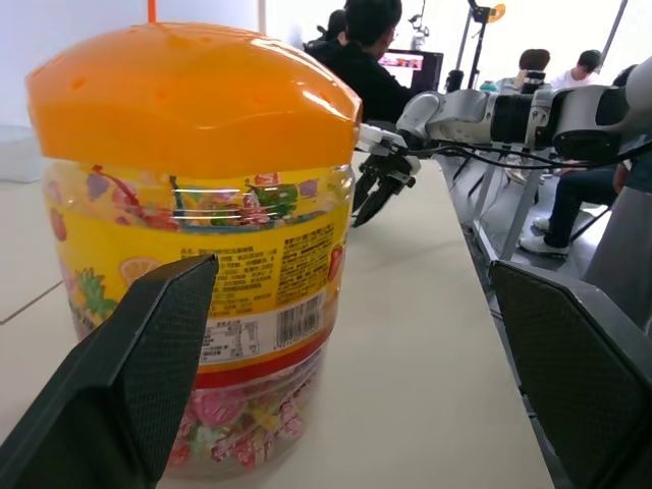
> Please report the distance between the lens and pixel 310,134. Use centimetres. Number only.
13.1
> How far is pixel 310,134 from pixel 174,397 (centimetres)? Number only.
8.9
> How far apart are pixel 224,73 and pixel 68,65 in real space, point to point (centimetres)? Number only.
4.9
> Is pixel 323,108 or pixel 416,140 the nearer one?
pixel 323,108
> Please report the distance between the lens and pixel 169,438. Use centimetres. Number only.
7.1
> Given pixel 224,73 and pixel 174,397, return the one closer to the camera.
pixel 174,397
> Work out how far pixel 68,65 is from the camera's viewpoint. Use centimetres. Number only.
12.4
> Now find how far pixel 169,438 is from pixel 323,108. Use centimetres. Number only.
10.7
